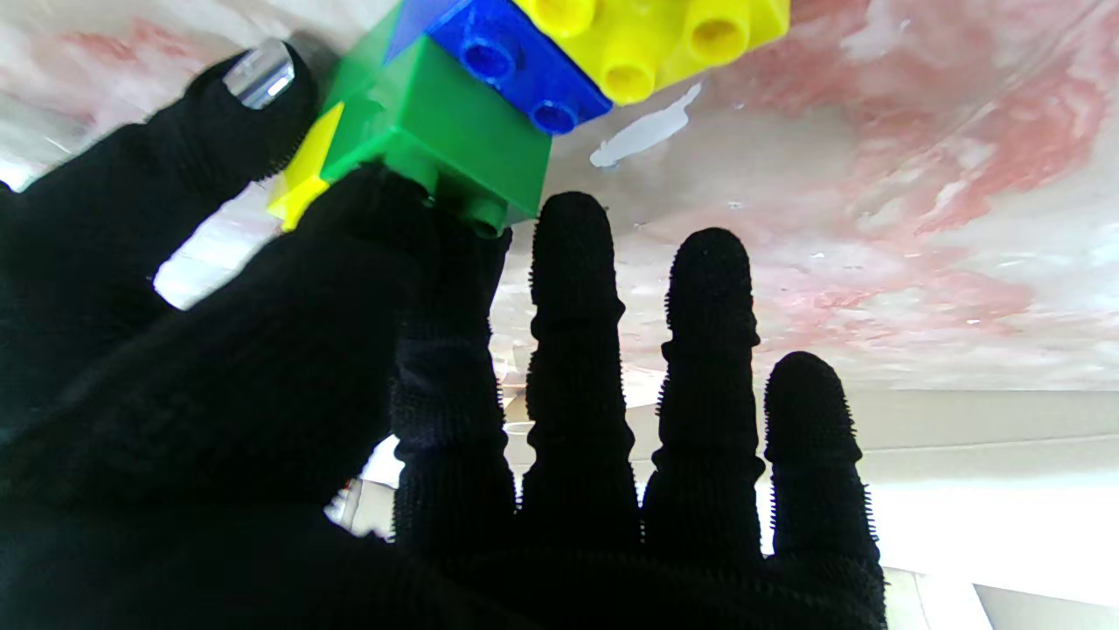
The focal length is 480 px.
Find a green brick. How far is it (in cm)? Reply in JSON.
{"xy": [429, 121], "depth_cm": 8.4}
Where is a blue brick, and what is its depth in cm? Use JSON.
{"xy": [483, 31], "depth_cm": 8.0}
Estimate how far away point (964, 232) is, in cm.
15.7
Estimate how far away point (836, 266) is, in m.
0.19
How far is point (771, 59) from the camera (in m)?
0.10
